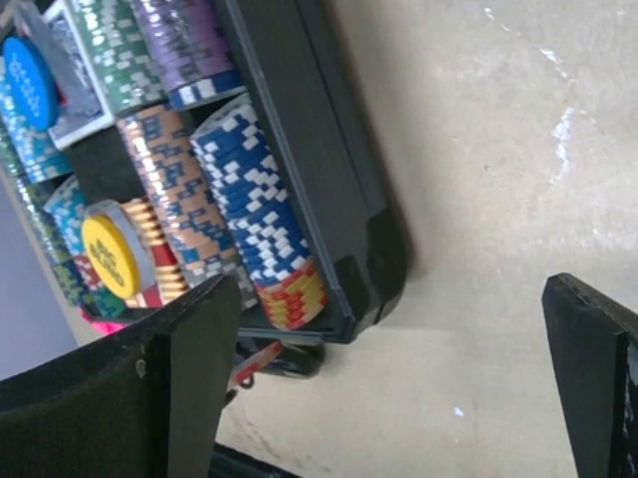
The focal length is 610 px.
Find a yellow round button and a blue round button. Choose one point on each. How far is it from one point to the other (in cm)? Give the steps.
Yellow round button: pixel (110, 254), depth ~ 33.1 cm
Blue round button: pixel (28, 72), depth ~ 31.3 cm
Difference in the image plane ~ 10.2 cm
Depth difference = 33.1 - 31.3 = 1.8 cm
Distance = sqrt(difference in the image plane**2 + depth difference**2) = sqrt(10.2**2 + 1.8**2) = 10.4 cm
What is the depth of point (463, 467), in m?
0.33
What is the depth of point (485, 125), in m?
0.24
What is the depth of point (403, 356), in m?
0.33
